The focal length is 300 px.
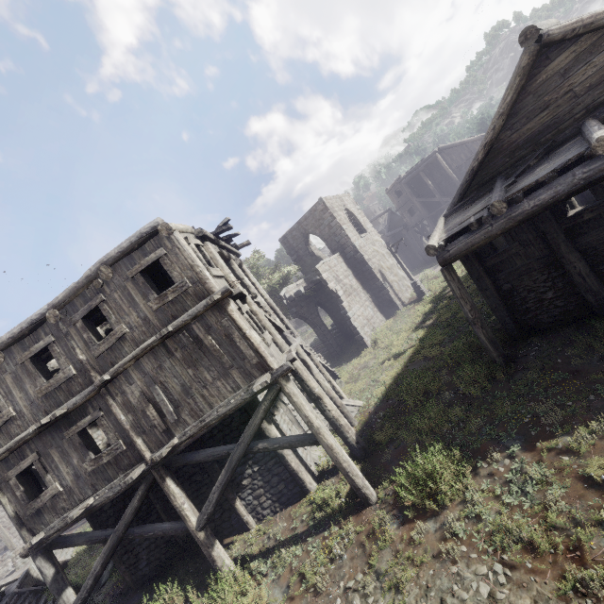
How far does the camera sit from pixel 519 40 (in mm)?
7895

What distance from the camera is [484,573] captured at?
5273mm

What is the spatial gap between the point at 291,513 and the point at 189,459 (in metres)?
4.22

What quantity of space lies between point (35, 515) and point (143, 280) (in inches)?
313

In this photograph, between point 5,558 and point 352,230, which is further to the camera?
point 5,558

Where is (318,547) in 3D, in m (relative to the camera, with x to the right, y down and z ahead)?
(0.45, 6.70, 8.23)

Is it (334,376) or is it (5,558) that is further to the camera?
(5,558)

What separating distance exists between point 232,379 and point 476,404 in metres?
7.49

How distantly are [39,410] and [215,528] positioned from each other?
728 centimetres

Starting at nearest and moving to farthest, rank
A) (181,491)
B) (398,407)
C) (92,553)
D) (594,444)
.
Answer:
(594,444) → (181,491) → (398,407) → (92,553)

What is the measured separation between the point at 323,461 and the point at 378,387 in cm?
483

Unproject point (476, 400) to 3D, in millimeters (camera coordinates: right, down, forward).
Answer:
(5540, 3138, 9609)

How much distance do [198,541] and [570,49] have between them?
54.7ft

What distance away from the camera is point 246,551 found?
31.6 ft

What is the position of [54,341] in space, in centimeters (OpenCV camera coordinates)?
(-765, 121, 932)

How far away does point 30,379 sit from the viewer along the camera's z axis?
9.36 m

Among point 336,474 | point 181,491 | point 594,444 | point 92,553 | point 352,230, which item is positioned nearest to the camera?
point 594,444

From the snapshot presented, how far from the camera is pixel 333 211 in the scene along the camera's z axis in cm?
2516

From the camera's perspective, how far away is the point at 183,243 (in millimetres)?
9070

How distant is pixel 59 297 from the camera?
30.3 feet

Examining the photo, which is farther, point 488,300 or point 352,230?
point 352,230

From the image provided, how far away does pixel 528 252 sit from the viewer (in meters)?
10.1

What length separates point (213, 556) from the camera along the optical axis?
345 inches
